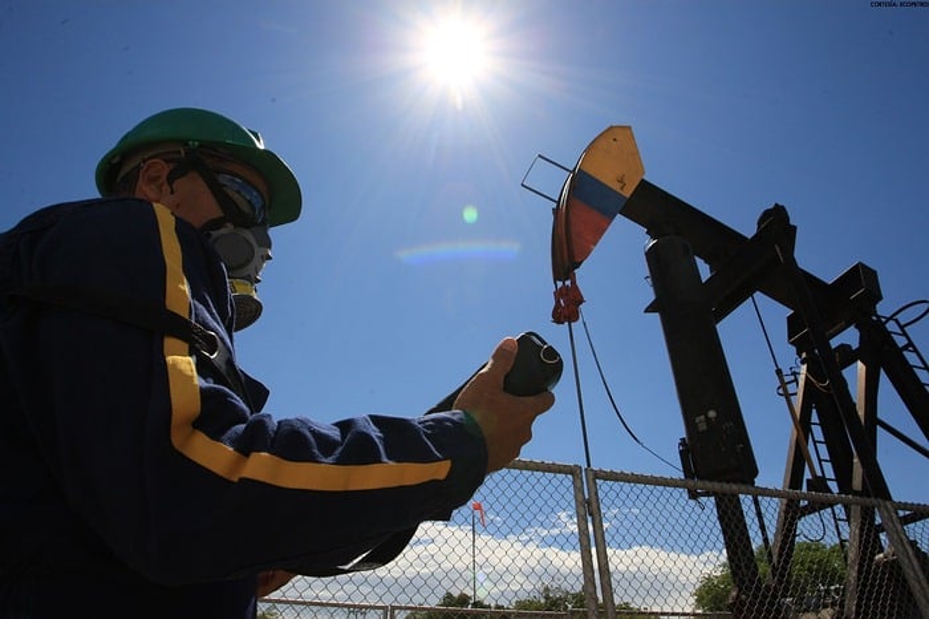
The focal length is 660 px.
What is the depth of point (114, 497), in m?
0.47
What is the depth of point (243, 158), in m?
0.94
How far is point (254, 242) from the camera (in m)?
0.91
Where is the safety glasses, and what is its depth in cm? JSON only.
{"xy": [224, 187], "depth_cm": 87.7}
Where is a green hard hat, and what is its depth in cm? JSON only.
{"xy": [210, 137], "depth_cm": 90.3}
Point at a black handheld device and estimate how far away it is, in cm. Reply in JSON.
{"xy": [522, 372], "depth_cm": 63.2}
